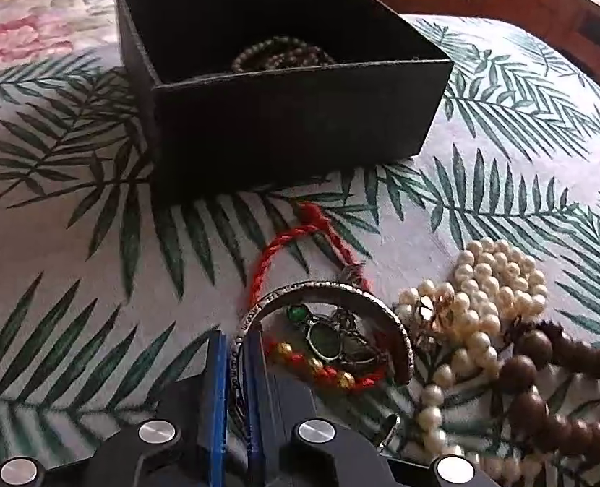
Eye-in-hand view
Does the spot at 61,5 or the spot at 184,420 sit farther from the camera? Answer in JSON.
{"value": "spot at 61,5"}
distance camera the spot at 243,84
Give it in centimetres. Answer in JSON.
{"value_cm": 13.9}
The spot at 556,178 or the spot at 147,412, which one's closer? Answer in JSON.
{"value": "spot at 147,412"}
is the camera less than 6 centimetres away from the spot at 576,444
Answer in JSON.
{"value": false}
